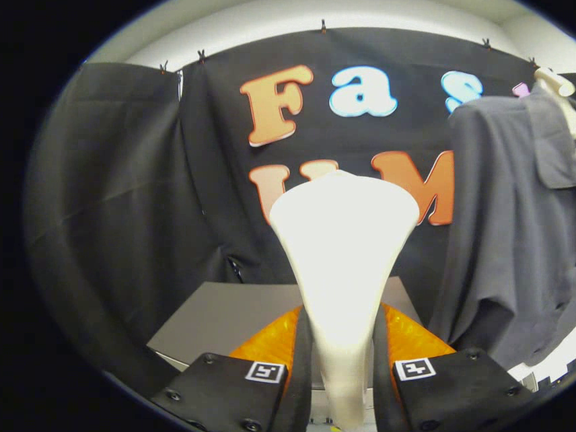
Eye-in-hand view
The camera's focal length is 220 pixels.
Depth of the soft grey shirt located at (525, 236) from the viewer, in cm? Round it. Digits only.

13

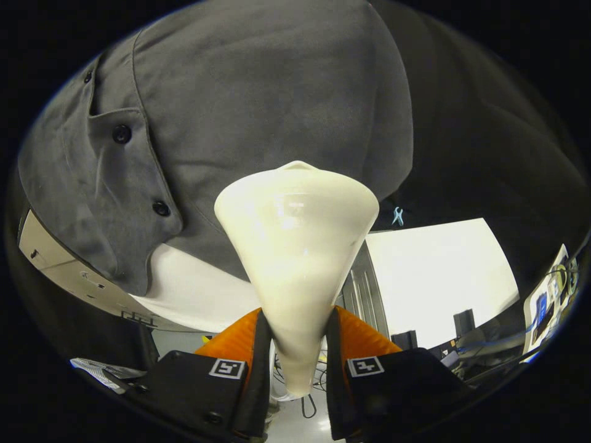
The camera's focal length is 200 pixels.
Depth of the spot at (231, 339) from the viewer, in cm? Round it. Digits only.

9

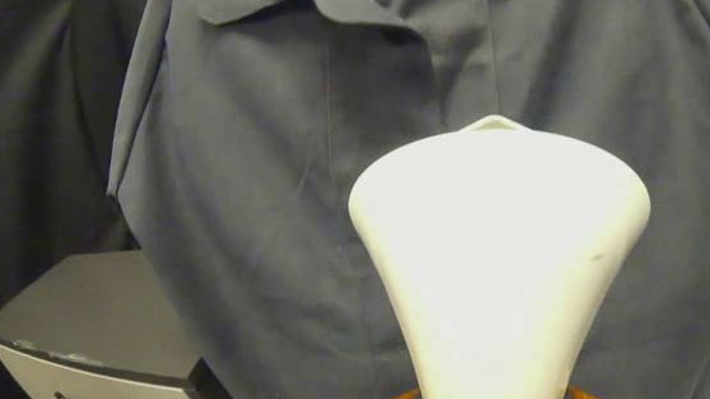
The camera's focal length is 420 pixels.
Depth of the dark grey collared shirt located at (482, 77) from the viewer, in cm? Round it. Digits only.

23

